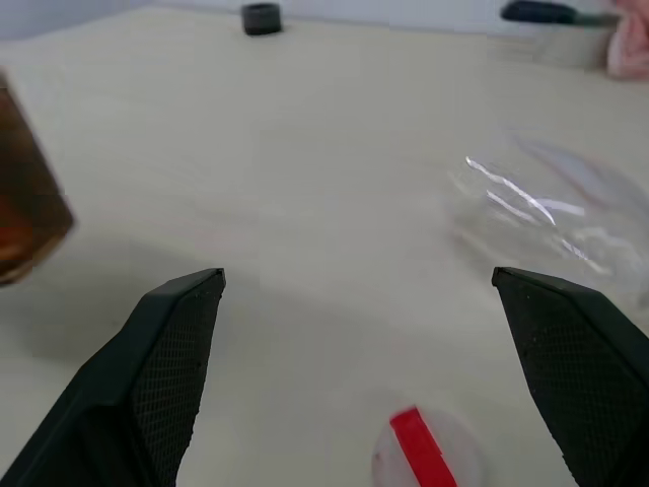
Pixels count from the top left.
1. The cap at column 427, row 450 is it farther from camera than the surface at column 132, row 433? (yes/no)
Yes
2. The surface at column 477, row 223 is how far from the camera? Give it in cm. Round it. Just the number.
22
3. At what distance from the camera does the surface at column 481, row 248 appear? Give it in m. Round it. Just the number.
0.21
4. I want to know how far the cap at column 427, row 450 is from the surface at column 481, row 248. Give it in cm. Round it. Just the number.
12
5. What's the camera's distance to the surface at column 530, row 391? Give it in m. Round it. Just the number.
0.09
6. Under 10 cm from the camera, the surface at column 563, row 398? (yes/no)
Yes
